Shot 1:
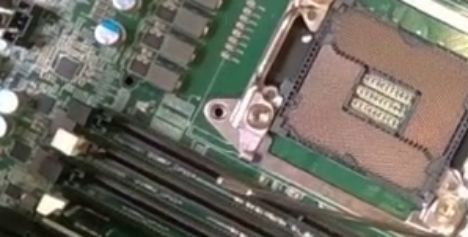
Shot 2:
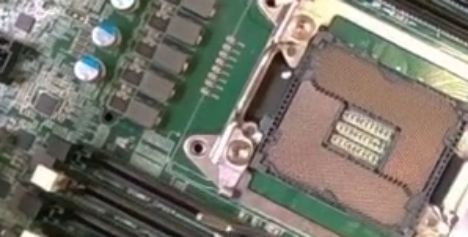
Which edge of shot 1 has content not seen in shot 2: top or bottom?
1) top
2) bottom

2

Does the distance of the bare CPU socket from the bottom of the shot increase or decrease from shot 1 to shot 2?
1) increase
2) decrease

2

